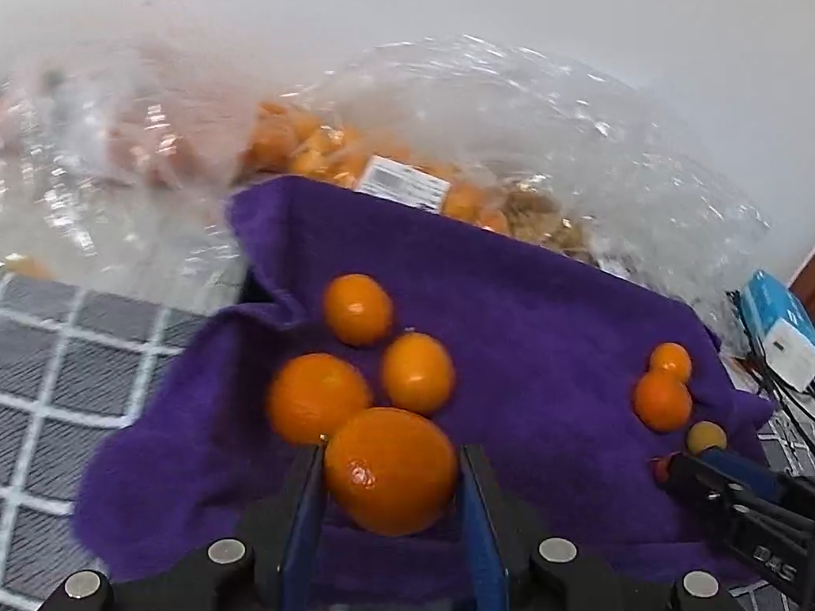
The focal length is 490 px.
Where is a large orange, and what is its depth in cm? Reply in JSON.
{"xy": [356, 302], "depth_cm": 22.1}
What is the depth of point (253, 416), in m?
0.170
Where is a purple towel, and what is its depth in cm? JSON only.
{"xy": [548, 341], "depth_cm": 29.2}
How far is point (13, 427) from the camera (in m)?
0.146
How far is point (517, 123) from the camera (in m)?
0.353
